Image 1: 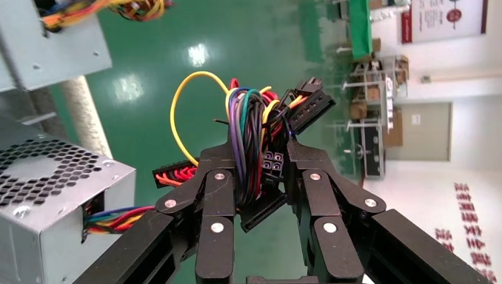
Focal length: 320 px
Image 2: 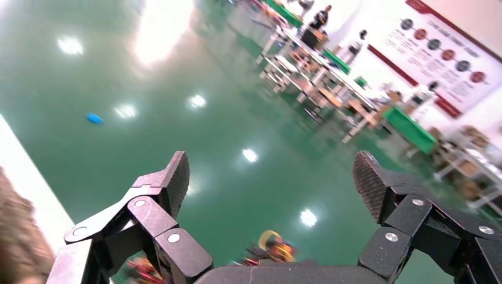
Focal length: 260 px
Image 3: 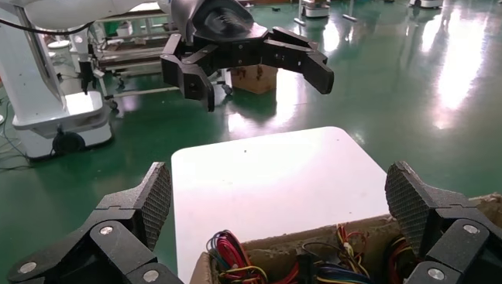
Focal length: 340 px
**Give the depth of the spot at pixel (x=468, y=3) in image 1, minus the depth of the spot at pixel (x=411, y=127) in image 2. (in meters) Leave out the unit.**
0.97

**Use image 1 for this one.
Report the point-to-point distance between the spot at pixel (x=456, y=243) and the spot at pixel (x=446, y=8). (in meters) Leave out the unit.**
4.45

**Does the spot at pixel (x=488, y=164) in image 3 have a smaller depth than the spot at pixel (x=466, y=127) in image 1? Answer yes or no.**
yes

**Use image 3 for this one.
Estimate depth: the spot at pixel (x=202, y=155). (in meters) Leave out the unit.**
1.02

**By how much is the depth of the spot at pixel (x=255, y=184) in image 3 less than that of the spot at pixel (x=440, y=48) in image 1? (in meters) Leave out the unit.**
5.76

